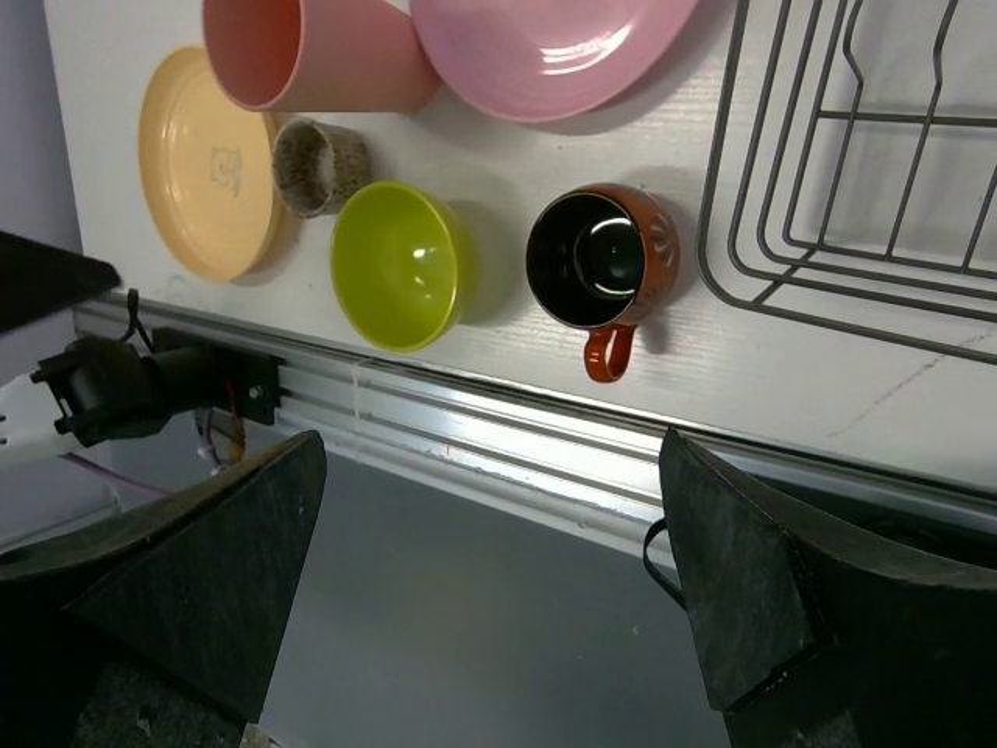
Looking at the lime-green bowl @ (402, 248) and the dish rack @ (846, 222), the one lying farther from the gripper's fingertips is the lime-green bowl.
Carrying the lime-green bowl @ (402, 248) to the red-brown mug means a horizontal move to the right in the frame.
